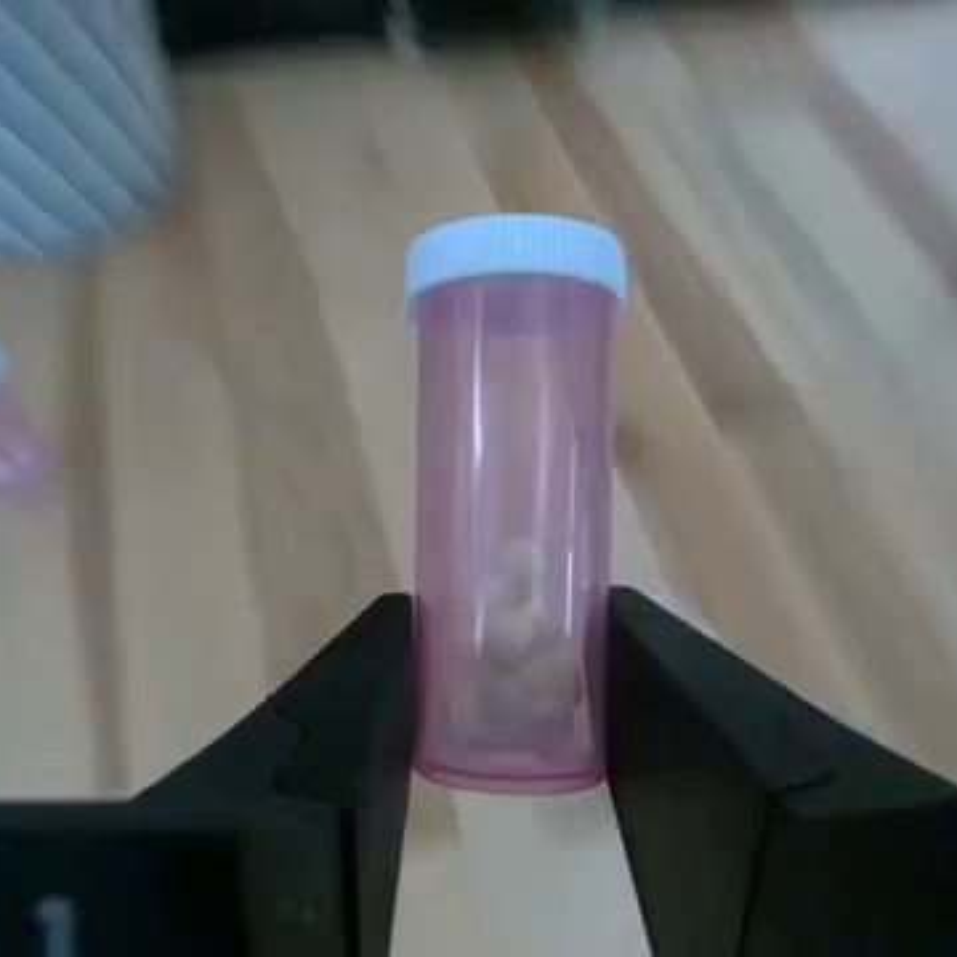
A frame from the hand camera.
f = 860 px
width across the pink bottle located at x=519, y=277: 22 mm
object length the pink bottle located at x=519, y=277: 62 mm
